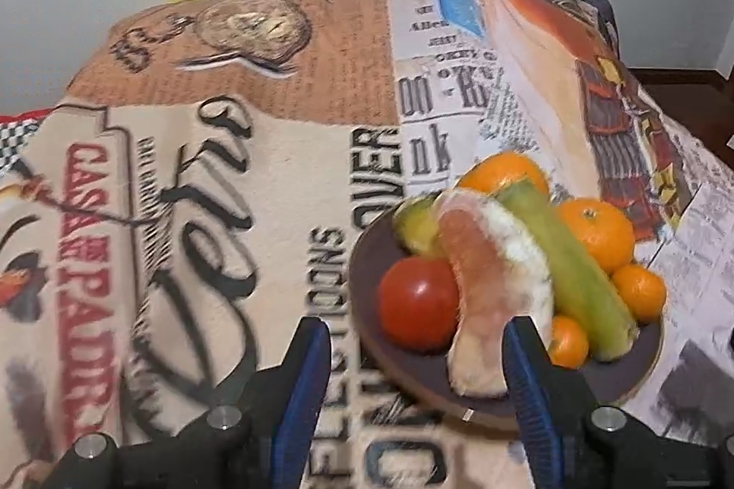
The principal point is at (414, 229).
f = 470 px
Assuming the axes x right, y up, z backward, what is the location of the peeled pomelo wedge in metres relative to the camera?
[0.036, -0.035, -0.219]
